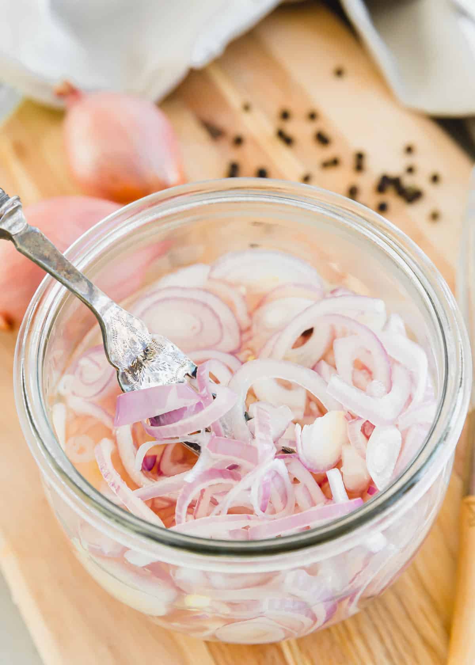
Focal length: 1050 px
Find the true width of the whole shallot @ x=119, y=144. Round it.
4 cm.
